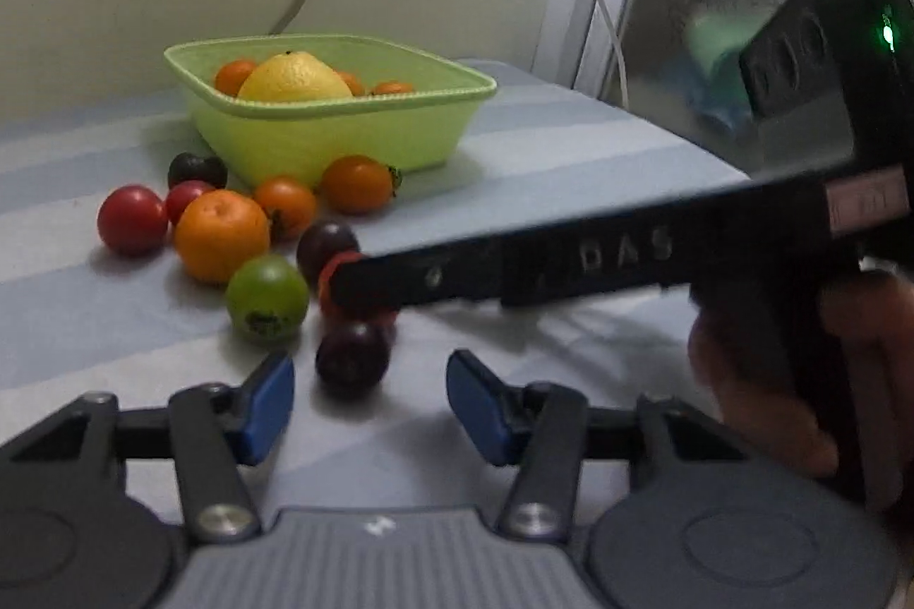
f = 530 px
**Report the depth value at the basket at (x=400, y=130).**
27.7 cm.

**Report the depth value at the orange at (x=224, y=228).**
19.3 cm.

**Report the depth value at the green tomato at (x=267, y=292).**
17.1 cm.

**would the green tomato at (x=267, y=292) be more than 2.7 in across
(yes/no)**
No.

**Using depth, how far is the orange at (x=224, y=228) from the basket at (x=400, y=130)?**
12.2 cm.

